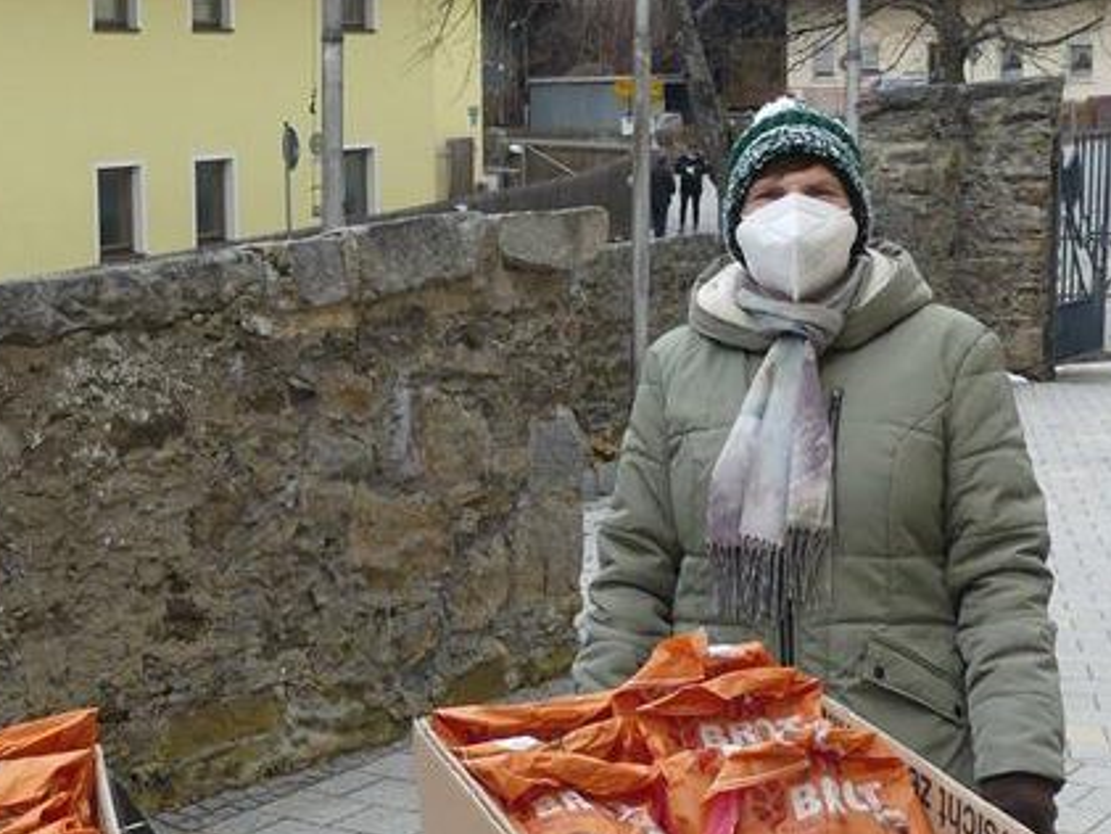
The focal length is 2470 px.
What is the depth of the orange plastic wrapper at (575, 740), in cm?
273.2
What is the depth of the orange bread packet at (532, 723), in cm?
286.7
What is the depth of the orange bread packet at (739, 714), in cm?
273.8
